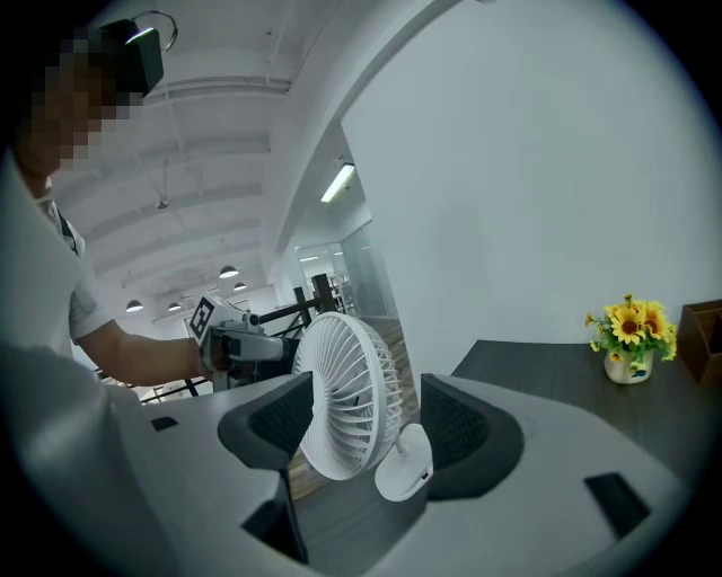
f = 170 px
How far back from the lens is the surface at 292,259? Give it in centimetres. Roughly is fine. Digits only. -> 389
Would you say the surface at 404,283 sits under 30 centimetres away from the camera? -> Nope
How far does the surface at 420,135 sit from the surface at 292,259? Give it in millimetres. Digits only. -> 3950
